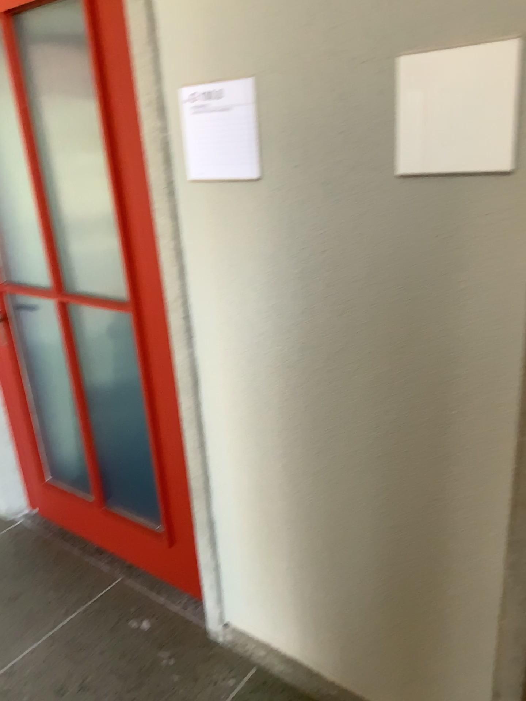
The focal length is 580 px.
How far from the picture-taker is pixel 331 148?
1180 mm

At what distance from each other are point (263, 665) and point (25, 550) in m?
1.20

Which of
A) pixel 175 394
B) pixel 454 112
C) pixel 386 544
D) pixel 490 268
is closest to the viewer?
pixel 454 112

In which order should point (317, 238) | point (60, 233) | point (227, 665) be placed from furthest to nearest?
point (60, 233), point (227, 665), point (317, 238)

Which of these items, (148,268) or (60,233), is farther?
(60,233)

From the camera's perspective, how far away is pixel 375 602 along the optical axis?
1.50m

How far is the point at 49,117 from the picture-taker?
9.51 ft

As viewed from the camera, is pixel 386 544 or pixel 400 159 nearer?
pixel 400 159

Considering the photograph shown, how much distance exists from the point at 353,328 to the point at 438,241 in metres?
0.27

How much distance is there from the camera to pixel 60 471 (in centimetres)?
284

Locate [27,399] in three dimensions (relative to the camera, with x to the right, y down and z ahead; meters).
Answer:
(-1.06, 0.26, 2.65)

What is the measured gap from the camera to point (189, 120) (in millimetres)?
1365

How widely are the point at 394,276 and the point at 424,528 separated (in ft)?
1.93

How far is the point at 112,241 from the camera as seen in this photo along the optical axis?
326cm

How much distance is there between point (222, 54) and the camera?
1263 mm

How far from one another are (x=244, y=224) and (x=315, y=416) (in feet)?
1.61

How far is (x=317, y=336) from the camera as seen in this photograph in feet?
4.42

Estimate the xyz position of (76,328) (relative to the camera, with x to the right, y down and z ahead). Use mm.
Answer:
(-657, -50, 2070)

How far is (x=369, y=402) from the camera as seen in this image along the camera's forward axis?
1317 mm

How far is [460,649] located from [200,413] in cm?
87

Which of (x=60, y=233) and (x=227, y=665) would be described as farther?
(x=60, y=233)

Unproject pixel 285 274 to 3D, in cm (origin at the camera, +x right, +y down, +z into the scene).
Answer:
(5, -16, 135)

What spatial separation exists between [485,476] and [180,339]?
832 millimetres
